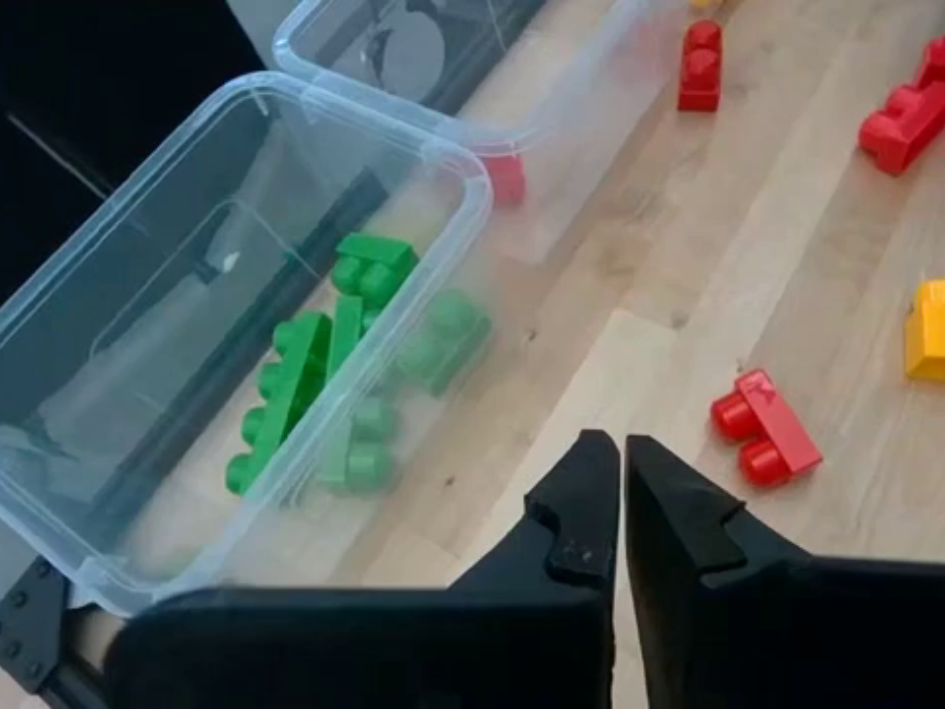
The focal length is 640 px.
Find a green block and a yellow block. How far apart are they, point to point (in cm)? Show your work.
Green block: at (441, 347), depth ~ 37.7 cm
Yellow block: at (944, 322), depth ~ 36.9 cm
Difference in the image plane ~ 29.3 cm
Depth difference = 37.7 - 36.9 = 0.8 cm
Distance = sqrt(difference in the image plane**2 + depth difference**2) = sqrt(29.3**2 + 0.8**2) = 29.3 cm
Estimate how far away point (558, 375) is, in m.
0.42
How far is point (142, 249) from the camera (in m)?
0.36
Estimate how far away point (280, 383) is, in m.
0.41
